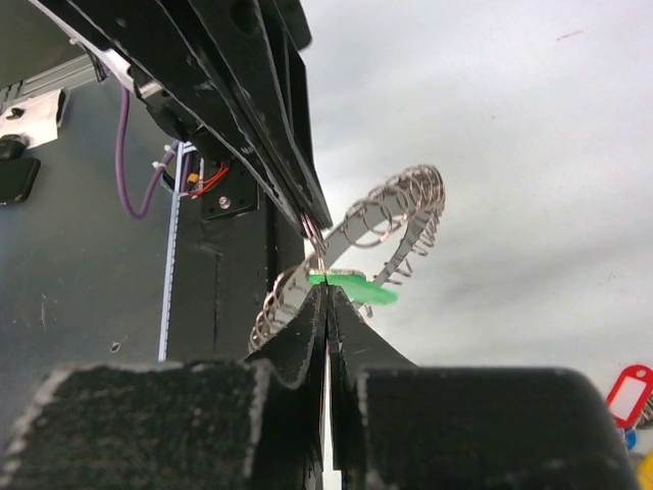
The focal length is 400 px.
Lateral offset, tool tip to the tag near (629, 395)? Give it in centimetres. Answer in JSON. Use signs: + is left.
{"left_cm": -20.6}
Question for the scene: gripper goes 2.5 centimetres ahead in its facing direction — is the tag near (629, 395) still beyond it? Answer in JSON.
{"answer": false}
